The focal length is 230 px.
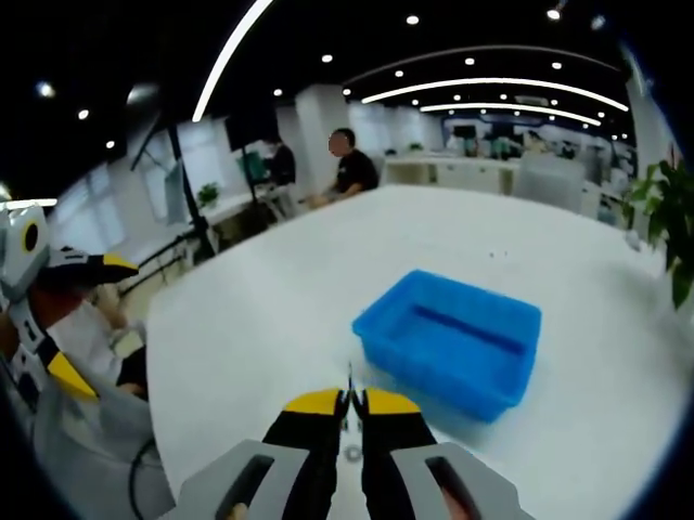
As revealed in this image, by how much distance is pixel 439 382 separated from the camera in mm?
169

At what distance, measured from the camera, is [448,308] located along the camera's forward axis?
0.856ft

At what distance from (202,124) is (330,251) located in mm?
4221

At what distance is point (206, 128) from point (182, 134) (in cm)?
45.3

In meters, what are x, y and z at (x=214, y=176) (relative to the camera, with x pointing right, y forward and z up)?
(-2.351, 3.185, 1.719)

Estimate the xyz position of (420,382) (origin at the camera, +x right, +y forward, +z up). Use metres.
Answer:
(0.064, 0.190, -0.100)

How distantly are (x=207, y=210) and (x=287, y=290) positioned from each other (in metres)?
2.428

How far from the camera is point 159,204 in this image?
2691 millimetres

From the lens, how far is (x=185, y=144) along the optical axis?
8.805 feet

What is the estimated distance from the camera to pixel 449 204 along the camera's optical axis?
27.55 inches

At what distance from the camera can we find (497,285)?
306mm

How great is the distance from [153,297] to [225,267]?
0.889 ft

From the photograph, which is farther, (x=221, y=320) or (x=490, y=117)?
(x=490, y=117)

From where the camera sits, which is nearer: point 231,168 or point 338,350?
point 338,350

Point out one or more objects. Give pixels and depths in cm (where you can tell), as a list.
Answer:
- container (451, 336): 24.4 cm
- tweezers (349, 377)

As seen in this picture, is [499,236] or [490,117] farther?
[490,117]

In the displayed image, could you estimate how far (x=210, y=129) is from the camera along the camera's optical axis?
284.3cm

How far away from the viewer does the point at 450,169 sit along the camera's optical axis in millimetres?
2174
